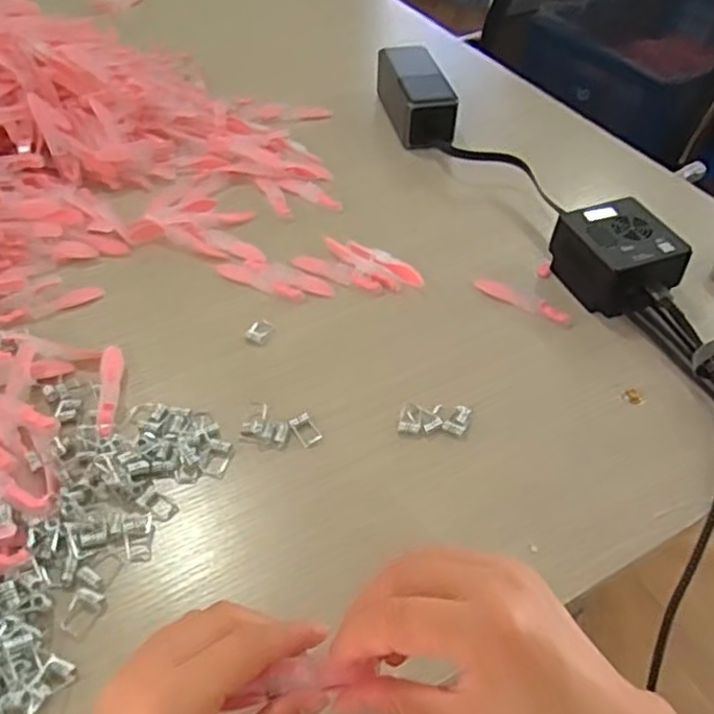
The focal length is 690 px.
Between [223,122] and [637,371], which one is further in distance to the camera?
[223,122]

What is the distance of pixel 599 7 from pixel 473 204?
4.977 feet

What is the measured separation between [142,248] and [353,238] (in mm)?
174

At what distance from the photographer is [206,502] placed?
415 millimetres

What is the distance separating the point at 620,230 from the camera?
52.2cm

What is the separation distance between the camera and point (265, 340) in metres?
0.50

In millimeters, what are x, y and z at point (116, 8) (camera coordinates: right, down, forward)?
(-314, -454, 899)

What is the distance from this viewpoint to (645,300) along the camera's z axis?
1.677ft

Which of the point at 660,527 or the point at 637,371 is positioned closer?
the point at 660,527

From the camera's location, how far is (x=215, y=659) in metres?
0.25

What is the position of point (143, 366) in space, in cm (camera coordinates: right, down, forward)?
(-15.3, 0.7, 49.3)

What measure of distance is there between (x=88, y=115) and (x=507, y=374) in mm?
445

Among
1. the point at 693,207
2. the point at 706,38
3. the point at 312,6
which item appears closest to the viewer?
the point at 693,207

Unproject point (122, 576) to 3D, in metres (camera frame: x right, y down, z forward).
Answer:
(-0.129, 0.121, 0.379)

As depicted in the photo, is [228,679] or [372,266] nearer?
[228,679]

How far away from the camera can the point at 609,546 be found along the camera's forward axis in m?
0.40

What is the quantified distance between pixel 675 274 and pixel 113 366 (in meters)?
0.41

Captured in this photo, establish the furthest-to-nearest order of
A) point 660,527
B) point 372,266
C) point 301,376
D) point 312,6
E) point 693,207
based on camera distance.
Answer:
point 312,6, point 693,207, point 372,266, point 301,376, point 660,527

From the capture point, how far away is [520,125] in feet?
2.56

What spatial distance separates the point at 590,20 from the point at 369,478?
180.2 cm

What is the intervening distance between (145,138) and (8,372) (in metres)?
0.30

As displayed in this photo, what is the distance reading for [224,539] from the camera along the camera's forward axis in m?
0.40

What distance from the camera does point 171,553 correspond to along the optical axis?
39.2cm
